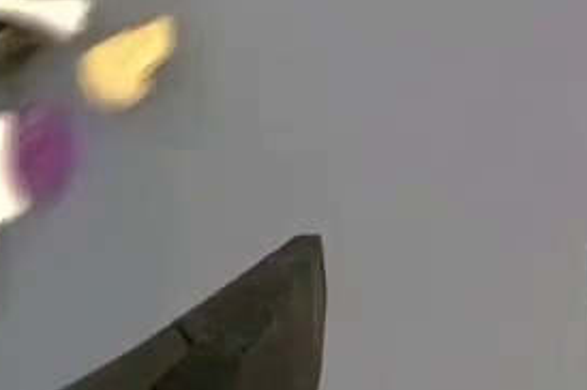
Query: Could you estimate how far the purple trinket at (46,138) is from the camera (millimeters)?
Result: The purple trinket at (46,138) sits about 165 millimeters away.
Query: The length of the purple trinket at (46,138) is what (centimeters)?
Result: 2.3 centimeters or so.
